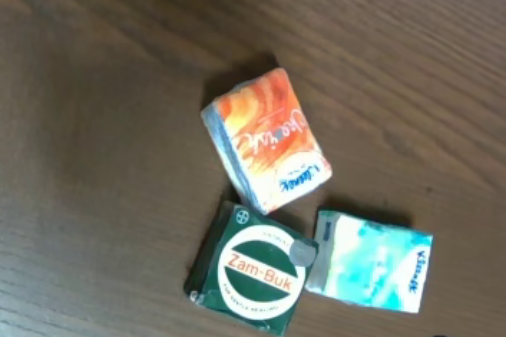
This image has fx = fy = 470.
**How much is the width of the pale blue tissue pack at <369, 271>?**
5.2 cm.

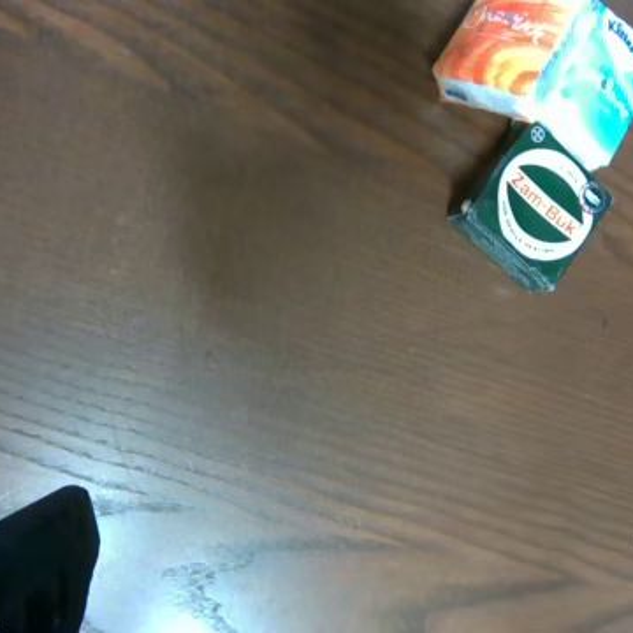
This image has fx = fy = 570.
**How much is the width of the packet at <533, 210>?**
6.2 cm.

